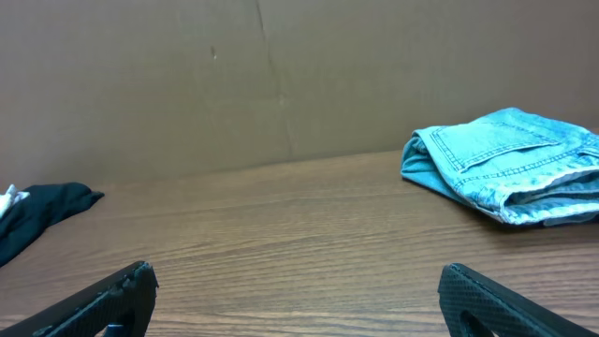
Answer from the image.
Answer this for the image: pixel 108,90 closer to the camera than pixel 506,235?
A) No
B) Yes
A) No
Answer this for the image: pixel 243,321 closer to the camera than pixel 271,110?
A) Yes
B) No
A) Yes
Answer this for the image: pixel 337,67 closer to the camera than pixel 383,192?
A) Yes
B) No
B) No
i need the depth for pixel 179,211
A) 950 mm
B) 548 mm
B) 548 mm
